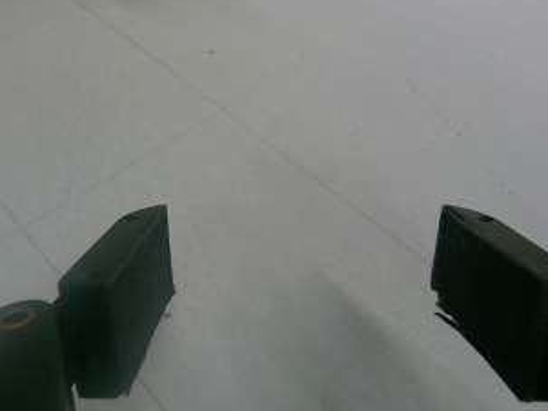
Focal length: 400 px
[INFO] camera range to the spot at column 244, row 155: 163 mm
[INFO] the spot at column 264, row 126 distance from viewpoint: 175 mm
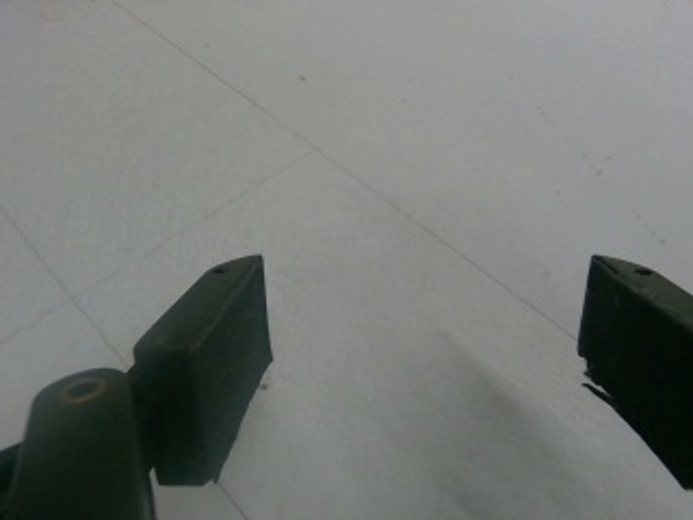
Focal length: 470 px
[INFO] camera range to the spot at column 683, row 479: 68 mm
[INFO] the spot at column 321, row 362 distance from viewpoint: 129 mm
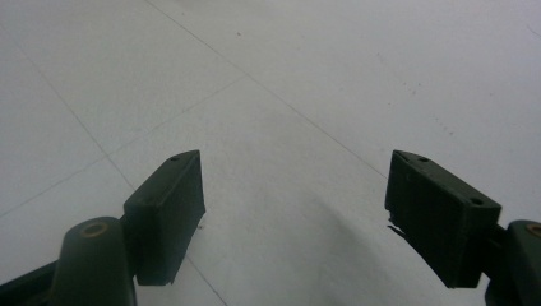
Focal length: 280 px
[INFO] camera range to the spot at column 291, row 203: 129 mm
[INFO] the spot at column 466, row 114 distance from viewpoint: 173 mm
